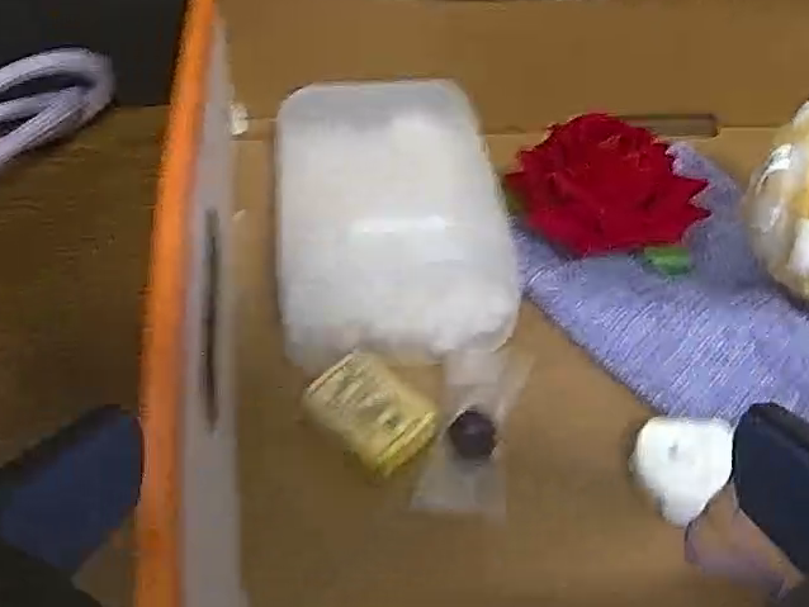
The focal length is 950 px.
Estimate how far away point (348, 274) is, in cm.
24.8
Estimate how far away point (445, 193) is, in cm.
26.5
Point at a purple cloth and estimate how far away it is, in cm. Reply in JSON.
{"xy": [710, 335], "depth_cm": 26.4}
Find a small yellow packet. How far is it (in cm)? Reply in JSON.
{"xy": [367, 407], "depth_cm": 24.5}
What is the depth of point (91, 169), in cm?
32.2
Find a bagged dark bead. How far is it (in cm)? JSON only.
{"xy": [472, 435], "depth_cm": 24.5}
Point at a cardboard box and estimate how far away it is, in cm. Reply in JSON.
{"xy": [190, 219], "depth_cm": 21.6}
